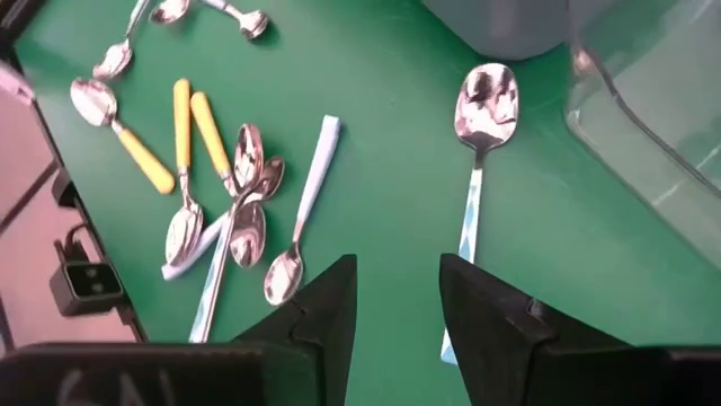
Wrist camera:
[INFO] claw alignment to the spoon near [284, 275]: left: 72 mm, then down: 98 mm
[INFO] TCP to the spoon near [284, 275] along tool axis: 155 mm
